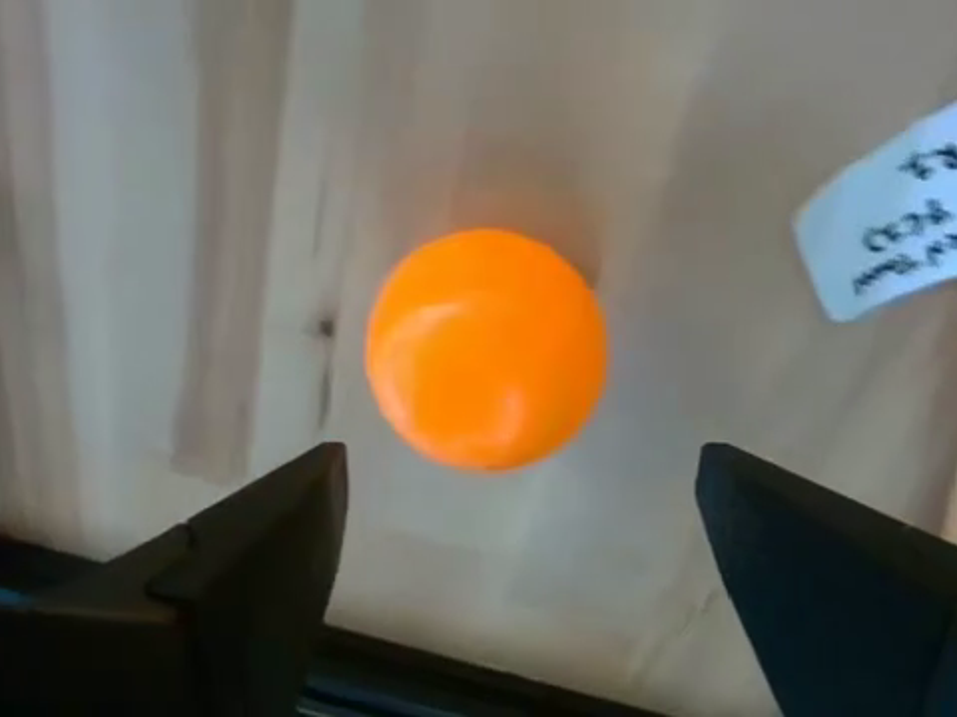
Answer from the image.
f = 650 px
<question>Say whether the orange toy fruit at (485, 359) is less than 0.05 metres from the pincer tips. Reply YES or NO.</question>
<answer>YES</answer>
